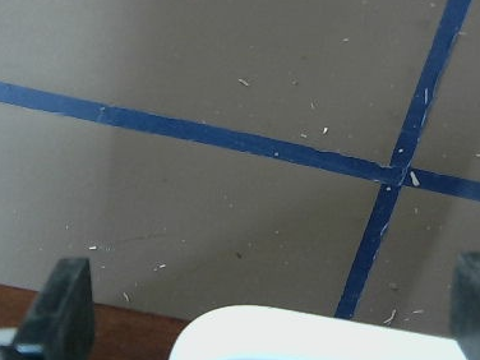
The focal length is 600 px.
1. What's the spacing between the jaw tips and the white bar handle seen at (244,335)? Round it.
2 centimeters
